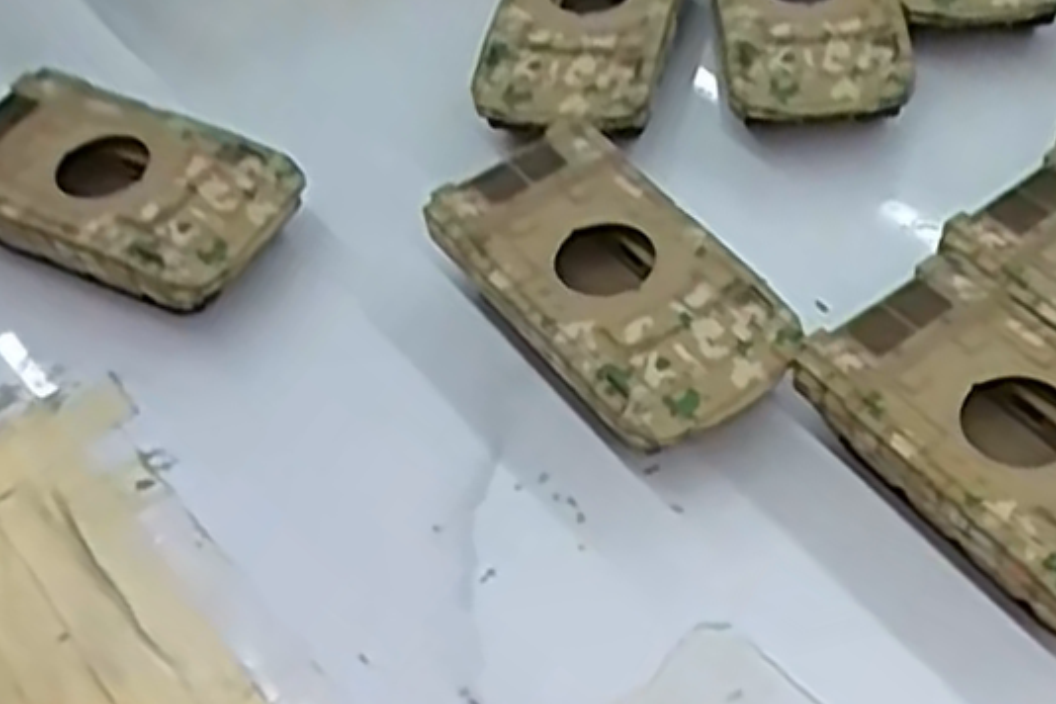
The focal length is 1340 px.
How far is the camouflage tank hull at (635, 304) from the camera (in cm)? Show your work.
Edges: (494, 164), (742, 411)
Real size: about 8.6 cm
Size in the image = sqrt((742 - 494)^2 + (411 - 164)^2) = 350 px
Distance = focal length * real size / size in the image = 1340 * 8.6 / 350 = 32.9 cm
